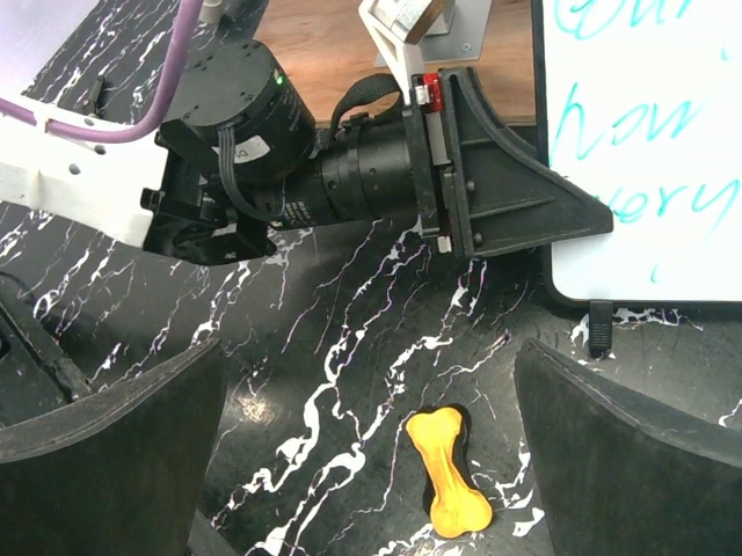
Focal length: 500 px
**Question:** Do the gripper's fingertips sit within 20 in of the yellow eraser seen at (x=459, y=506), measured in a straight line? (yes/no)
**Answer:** Yes

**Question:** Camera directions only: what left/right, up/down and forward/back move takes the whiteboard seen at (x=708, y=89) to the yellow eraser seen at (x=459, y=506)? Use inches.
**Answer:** Left: 4.4 in; down: 8.8 in; forward: 1.9 in

